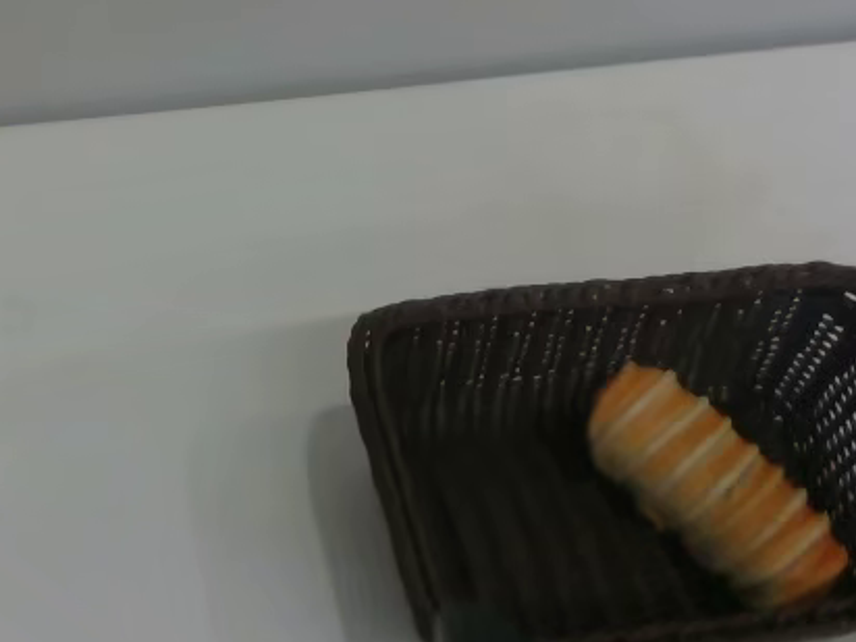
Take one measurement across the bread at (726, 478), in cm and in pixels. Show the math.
Physical size ≈ 6.0 cm
Opposite edges: (676, 532), (757, 446)
Size in the image = √((757 - 676)² + (532 - 446)²) = 118 px
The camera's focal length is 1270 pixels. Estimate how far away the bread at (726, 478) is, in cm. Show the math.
Depth = focal length × physical size / size in the image = 1270 × 6.0 / 118 = 64.6 cm
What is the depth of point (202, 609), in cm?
63.9
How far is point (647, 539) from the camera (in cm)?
67.5
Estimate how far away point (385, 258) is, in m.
0.785
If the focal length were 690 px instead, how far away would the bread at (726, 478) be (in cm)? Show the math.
Depth = focal length × physical size / size in the image = 690 × 6.0 / 118 = 35.1 cm
